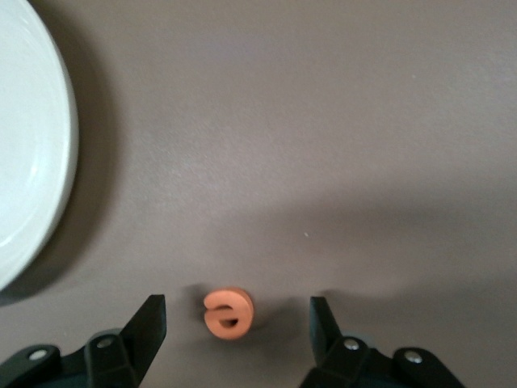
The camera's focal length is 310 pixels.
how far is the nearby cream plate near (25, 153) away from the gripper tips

My estimate: 6.0 inches.

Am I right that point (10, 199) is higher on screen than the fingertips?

Yes.

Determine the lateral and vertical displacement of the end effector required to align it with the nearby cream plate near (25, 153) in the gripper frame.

Shift 4.9 inches to the left and 3.2 inches up.

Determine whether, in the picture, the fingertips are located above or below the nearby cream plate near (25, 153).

In the picture, the fingertips are below the nearby cream plate near (25, 153).

